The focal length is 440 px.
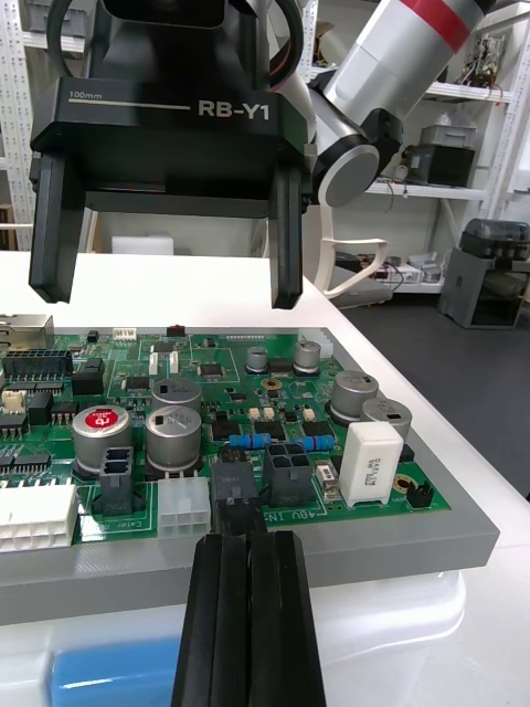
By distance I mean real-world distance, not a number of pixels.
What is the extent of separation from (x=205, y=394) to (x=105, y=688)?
10.5cm

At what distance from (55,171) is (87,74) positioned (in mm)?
43

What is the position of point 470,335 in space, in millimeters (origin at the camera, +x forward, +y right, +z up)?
(2963, 1439, 113)

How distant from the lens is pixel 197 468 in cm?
14.2

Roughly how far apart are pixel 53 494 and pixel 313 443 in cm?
8.5

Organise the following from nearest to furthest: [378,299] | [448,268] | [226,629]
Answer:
[226,629] < [378,299] < [448,268]

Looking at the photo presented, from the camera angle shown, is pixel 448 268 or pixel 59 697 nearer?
pixel 59 697

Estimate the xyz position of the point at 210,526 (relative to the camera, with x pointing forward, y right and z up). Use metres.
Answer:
(0.121, -0.014, -0.049)

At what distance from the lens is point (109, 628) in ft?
0.446

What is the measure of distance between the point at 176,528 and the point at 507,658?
0.248 m

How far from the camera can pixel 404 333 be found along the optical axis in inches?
115.90

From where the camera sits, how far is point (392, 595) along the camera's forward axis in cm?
15.4

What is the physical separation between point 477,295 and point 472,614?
303.4 centimetres

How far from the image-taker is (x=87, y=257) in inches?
38.45

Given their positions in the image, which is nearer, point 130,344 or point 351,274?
point 130,344

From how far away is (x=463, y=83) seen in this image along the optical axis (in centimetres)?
274.6

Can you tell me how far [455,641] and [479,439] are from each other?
6.017 feet

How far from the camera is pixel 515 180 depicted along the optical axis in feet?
9.764

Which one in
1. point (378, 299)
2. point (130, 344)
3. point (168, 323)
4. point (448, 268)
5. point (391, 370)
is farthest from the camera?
point (448, 268)

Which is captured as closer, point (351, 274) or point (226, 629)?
point (226, 629)

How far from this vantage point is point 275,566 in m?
0.092

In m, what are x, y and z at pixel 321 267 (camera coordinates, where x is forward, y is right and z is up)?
(1.695, 0.236, 0.328)

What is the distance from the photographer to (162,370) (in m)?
0.206
